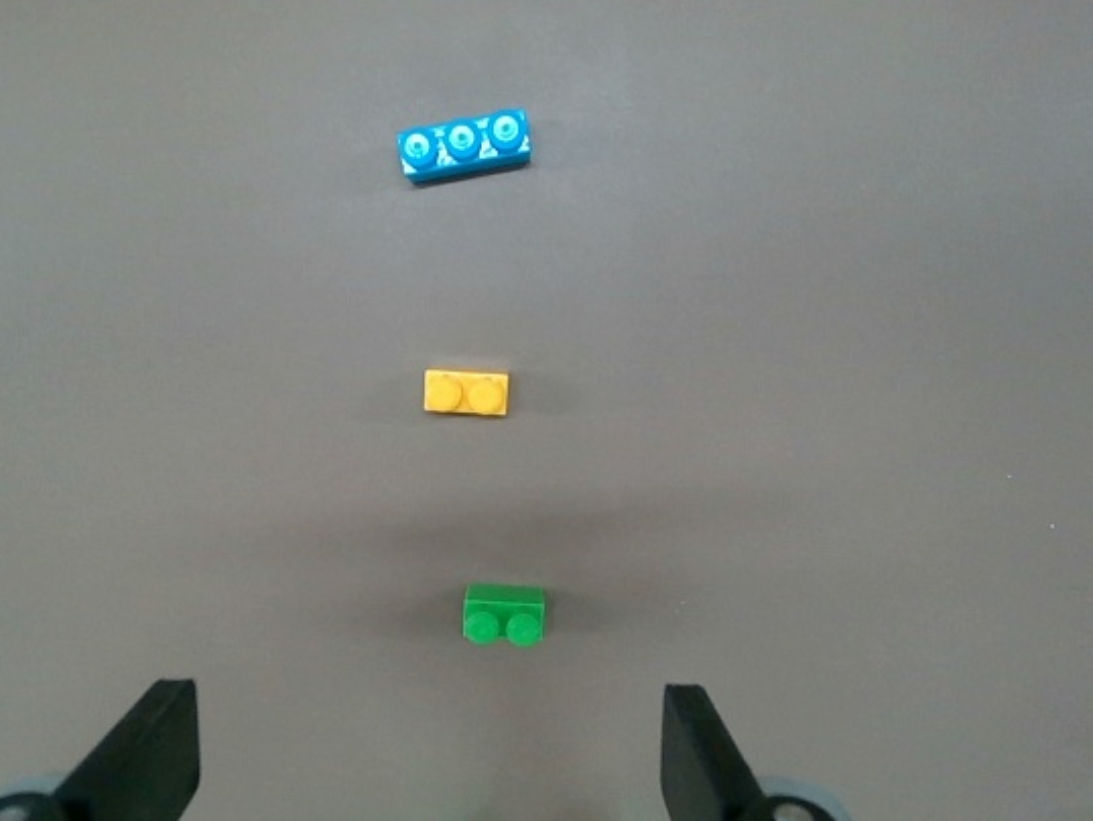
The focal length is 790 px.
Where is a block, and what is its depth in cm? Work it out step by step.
Position in the image: (492, 141)
Edge pixels: (402, 159), (529, 134)
Apparent span = √((529 - 402)² + (159 - 134)²) = 129 px
Real span ≈ 9.4 cm
Depth = focal length · real span / apparent span = 790 · 9.4 / 129 = 57.6 cm
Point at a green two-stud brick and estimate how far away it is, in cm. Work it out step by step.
Position in the image: (498, 608)
Edge pixels: (463, 612), (544, 616)
Apparent span = √((544 - 463)² + (616 - 612)²) = 81 px
Real span ≈ 6.4 cm
Depth = focal length · real span / apparent span = 790 · 6.4 / 81 = 62.4 cm
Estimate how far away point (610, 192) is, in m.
0.605
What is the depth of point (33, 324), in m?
0.636
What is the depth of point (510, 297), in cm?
62.0
